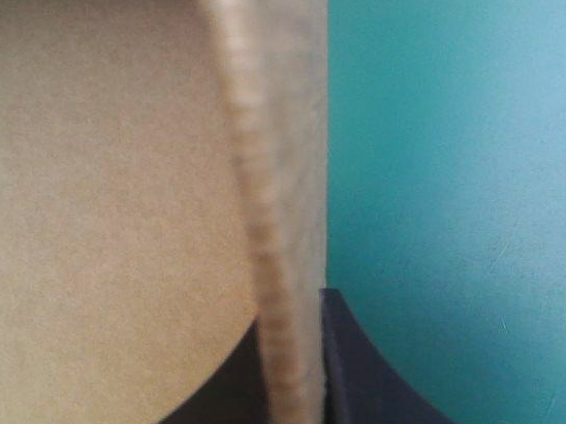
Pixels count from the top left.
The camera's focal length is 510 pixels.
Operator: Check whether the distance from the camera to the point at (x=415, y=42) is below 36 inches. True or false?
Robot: True
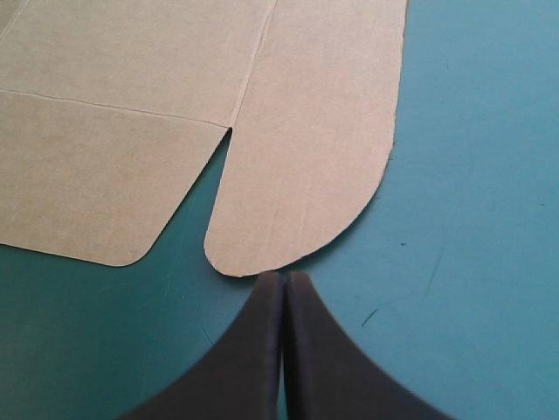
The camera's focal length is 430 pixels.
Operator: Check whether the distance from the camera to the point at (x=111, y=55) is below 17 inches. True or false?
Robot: True
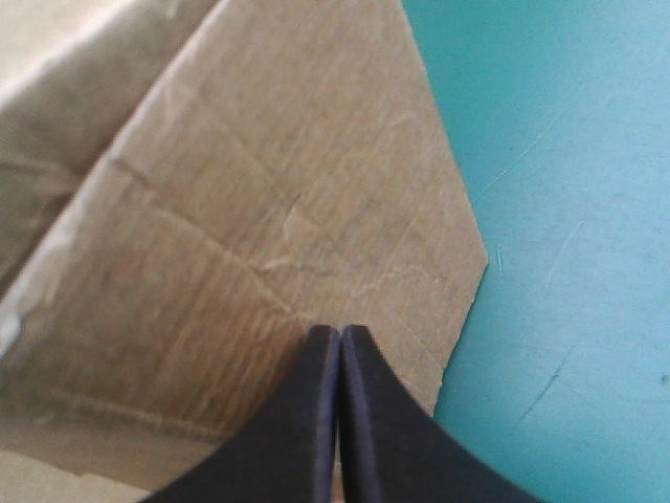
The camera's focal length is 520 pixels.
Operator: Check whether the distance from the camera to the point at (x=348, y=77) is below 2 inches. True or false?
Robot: False
